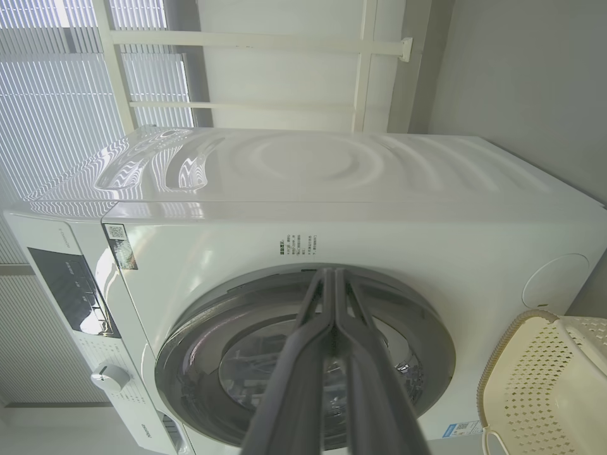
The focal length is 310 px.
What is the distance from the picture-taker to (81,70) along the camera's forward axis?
138.4cm

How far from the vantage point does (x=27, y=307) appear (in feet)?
6.311

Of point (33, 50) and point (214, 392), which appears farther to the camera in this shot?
point (33, 50)

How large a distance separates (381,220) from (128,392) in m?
0.584

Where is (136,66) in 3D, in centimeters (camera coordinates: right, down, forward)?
(-67.4, -65.0, 132.8)

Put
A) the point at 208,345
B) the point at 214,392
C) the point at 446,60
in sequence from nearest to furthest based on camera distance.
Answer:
the point at 208,345
the point at 214,392
the point at 446,60

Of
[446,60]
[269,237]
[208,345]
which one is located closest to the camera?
[269,237]

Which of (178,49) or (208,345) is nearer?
(208,345)

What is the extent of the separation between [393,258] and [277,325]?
19.8cm

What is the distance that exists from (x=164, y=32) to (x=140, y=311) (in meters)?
1.127

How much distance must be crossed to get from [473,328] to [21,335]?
105.33 inches

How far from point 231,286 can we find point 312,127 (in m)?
1.155

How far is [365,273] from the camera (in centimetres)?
40.8

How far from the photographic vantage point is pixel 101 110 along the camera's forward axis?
1.459 metres

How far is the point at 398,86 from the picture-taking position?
127.9cm

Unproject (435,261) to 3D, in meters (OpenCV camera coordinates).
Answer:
(0.183, 0.047, 0.422)

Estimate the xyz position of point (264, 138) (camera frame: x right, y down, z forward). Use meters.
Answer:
(-0.087, -0.197, 0.715)

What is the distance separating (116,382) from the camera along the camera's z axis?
1.811 ft

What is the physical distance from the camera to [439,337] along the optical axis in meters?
0.441

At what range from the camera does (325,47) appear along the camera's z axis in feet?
3.967

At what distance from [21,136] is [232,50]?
3.530ft

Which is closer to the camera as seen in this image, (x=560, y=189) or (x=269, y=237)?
(x=269, y=237)

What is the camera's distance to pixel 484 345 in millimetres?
523
